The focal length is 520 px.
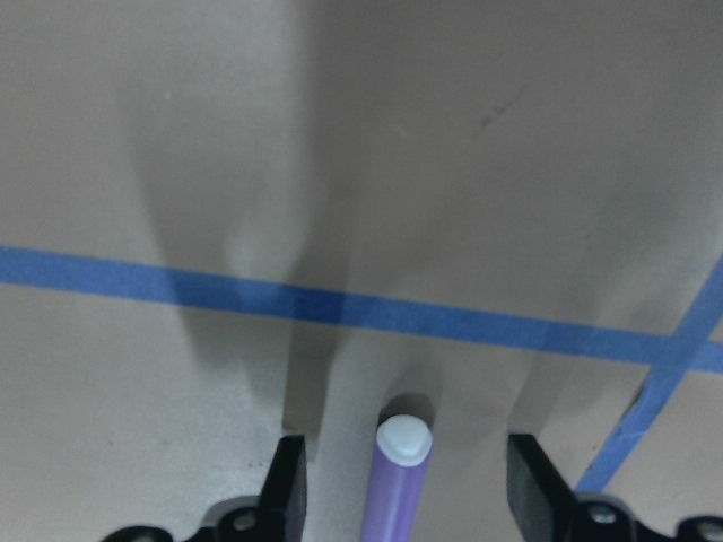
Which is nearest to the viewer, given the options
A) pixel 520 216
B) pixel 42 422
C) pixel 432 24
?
pixel 432 24

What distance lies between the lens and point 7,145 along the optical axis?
0.363ft

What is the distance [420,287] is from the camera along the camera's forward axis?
133 mm

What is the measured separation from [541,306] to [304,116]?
78 millimetres

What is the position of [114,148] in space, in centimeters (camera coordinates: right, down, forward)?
(-5.3, -2.7, 11.2)

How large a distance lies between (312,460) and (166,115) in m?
0.112

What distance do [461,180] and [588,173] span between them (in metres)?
0.029

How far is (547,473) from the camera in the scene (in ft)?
0.409

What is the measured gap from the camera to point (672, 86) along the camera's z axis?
0.109 m

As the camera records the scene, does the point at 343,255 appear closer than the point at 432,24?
No

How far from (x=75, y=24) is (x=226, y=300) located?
6.7 centimetres

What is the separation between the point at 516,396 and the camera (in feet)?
0.510

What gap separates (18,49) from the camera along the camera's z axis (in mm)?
101

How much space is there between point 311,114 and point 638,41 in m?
0.067

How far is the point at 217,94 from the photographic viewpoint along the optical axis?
106mm

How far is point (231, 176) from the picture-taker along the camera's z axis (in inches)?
4.57

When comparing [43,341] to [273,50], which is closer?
[273,50]

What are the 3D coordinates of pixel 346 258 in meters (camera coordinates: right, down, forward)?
(-0.004, -0.004, 0.128)

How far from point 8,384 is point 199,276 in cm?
6.8

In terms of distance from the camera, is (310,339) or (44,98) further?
(310,339)

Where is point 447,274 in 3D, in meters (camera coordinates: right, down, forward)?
(0.021, 0.000, 0.132)

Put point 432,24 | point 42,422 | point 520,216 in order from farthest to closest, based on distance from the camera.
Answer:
point 42,422
point 520,216
point 432,24

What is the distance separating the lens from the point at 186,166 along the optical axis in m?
0.114
